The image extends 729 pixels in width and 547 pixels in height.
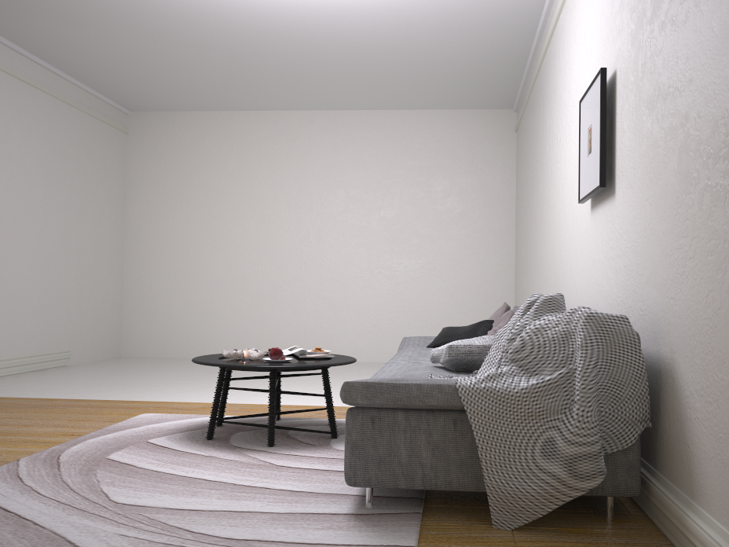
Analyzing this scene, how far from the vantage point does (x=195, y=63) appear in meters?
7.32

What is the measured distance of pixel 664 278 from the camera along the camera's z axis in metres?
2.45

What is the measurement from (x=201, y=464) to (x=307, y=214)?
19.4 ft

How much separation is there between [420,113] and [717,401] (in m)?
7.32

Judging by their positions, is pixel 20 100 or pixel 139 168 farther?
pixel 139 168

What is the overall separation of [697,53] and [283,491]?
220 centimetres

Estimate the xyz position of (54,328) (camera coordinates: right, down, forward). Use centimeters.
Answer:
(-336, 60, 772)

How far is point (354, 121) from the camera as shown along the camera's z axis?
29.4 feet

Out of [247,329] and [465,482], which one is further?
[247,329]

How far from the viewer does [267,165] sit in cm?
907

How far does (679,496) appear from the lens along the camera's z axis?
7.28 feet

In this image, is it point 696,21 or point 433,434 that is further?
point 433,434

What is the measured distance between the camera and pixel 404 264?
8797 millimetres

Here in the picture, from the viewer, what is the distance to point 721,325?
6.28 feet

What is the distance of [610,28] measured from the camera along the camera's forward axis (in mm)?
3393

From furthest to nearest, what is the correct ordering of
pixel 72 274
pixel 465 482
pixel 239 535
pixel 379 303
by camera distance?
pixel 379 303 > pixel 72 274 > pixel 465 482 > pixel 239 535

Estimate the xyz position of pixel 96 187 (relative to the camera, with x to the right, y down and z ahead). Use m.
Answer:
(-3.23, -1.03, 8.57)

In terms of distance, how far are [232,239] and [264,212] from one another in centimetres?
54

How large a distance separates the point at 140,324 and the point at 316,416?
17.2 feet

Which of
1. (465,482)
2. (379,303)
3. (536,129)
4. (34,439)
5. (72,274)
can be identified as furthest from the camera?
(379,303)

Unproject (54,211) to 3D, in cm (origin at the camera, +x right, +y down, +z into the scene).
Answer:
(-334, -67, 770)

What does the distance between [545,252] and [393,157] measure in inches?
141

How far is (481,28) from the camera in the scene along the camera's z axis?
20.2 ft
